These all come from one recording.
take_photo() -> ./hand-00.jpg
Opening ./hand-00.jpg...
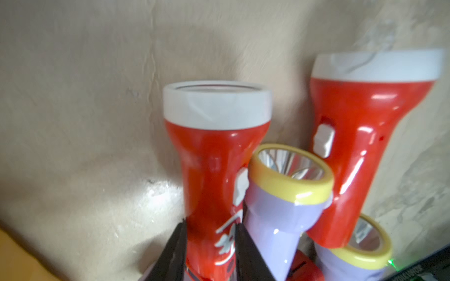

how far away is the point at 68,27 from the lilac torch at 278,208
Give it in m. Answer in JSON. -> {"estimate_m": 0.123}
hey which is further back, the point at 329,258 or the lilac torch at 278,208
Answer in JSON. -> {"estimate": "point at 329,258"}
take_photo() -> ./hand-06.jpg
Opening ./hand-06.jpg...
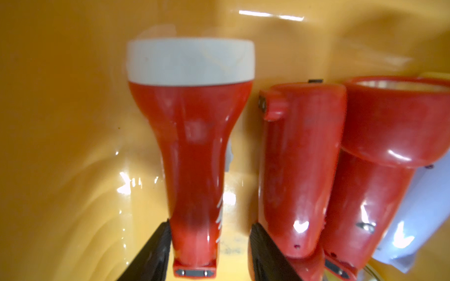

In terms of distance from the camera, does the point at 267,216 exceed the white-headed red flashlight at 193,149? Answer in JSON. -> {"estimate": true}
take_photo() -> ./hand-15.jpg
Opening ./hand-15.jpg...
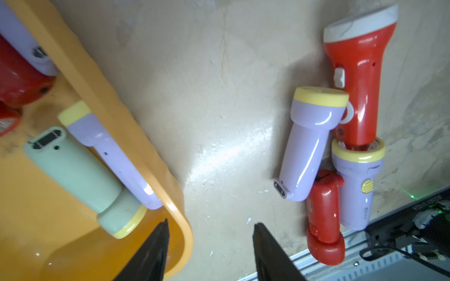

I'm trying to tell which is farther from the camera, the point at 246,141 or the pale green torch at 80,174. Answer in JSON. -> {"estimate": "point at 246,141"}
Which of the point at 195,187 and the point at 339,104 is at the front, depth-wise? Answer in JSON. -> {"estimate": "point at 339,104"}
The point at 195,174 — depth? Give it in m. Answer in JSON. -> {"estimate_m": 0.202}
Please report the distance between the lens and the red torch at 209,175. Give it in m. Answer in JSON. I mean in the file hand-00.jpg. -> {"estimate_m": 0.073}
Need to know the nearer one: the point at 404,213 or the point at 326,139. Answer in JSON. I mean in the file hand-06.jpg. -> {"estimate": "point at 326,139"}
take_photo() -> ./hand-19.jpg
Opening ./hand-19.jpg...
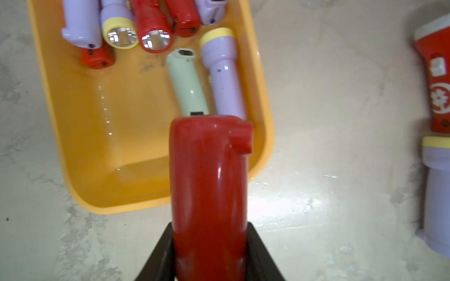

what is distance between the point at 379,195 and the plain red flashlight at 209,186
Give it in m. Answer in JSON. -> {"estimate_m": 0.266}
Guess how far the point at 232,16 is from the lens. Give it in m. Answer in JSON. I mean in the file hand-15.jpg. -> {"estimate_m": 0.152}
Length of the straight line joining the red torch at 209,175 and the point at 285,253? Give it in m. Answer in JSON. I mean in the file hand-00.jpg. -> {"estimate_m": 0.069}
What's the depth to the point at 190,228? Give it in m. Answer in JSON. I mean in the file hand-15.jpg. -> {"estimate_m": 0.140}
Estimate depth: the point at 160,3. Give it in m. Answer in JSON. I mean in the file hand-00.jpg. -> {"estimate_m": 0.072}
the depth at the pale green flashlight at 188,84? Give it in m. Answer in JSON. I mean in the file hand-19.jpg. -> {"estimate_m": 0.200}
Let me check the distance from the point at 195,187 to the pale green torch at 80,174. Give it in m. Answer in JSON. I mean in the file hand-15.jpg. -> {"estimate_m": 0.117}
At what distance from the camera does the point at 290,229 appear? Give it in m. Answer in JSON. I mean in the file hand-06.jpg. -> {"estimate_m": 0.087}
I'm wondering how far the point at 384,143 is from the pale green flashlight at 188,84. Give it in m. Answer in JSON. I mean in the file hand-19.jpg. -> {"estimate_m": 0.256}
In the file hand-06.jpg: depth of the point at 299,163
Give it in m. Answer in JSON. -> {"estimate_m": 0.077}
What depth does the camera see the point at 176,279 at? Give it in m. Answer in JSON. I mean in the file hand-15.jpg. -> {"estimate_m": 0.262}
